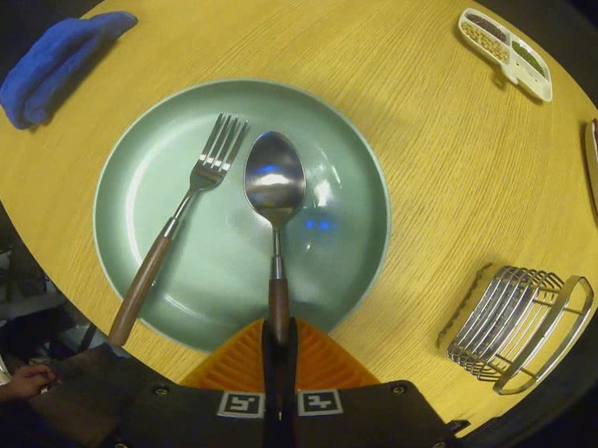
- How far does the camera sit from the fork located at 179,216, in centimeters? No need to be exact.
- Estimated at 17cm.
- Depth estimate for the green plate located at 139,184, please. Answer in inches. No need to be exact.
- Close to 7in.
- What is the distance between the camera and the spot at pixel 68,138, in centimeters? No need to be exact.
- Depth: 18cm.
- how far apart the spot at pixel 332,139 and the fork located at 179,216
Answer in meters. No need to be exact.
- Somewhere around 0.12m.
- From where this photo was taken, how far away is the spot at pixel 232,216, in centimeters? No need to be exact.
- Somewhere near 18cm.
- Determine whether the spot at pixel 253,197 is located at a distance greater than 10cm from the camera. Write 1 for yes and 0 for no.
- 1
